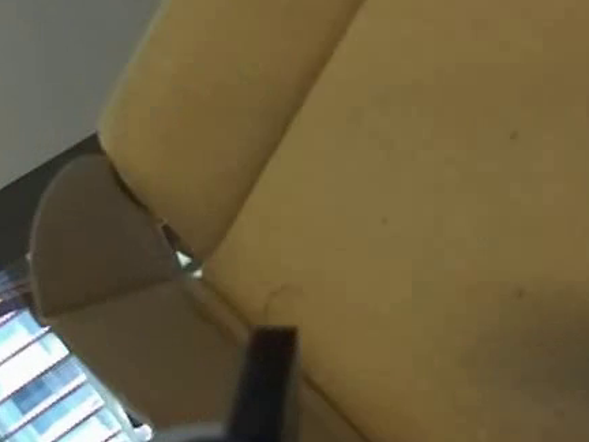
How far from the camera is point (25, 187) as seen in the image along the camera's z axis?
1.528 meters

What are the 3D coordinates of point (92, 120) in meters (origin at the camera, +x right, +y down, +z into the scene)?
(-0.295, -0.147, 1.511)

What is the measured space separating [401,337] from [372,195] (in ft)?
0.099

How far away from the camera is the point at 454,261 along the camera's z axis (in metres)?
0.198

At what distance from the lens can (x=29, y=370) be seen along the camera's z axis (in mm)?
3840

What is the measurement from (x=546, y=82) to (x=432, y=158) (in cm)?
2.7

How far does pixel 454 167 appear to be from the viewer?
0.654 ft

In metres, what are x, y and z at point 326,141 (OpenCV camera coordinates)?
(0.007, -0.017, 0.217)

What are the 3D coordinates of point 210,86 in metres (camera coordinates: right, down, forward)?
(-0.018, -0.030, 0.224)

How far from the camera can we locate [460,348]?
196mm

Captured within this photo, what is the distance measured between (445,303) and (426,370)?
14 millimetres

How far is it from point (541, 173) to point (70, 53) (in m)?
1.365

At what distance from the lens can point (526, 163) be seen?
19.1cm

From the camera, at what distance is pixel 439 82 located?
0.665 feet

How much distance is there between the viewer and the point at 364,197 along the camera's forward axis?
0.211 m

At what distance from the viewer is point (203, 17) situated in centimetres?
22.2
